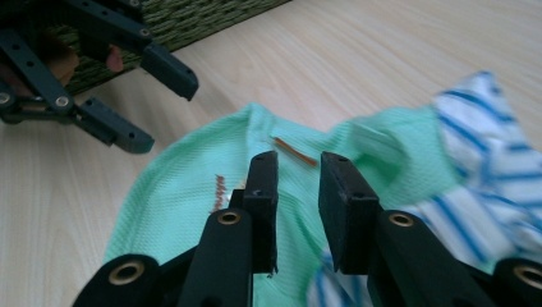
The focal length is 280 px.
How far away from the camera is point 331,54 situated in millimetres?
256

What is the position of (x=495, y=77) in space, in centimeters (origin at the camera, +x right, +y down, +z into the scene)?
(17.6, -6.0, 21.5)

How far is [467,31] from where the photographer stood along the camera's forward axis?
24.9 centimetres

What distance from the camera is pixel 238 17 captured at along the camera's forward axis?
30.1 centimetres

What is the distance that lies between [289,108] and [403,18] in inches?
6.20

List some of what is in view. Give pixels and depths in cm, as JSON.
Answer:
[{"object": "blue-and-white striped cloth", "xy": [492, 166], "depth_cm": 15.0}]

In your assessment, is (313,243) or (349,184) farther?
(313,243)

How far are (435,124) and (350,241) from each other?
0.118 m

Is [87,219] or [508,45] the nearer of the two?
[87,219]

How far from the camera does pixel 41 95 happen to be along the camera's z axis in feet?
0.462

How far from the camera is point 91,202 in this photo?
0.202 metres

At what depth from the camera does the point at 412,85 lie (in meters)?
0.222

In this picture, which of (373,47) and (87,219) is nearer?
(87,219)

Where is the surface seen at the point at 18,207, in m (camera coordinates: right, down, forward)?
(-0.191, 0.041, 0.209)

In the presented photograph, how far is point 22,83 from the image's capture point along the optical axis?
14.3cm

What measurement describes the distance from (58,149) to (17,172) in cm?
3.5

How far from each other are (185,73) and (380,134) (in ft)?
0.425

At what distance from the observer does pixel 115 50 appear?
8.20 inches
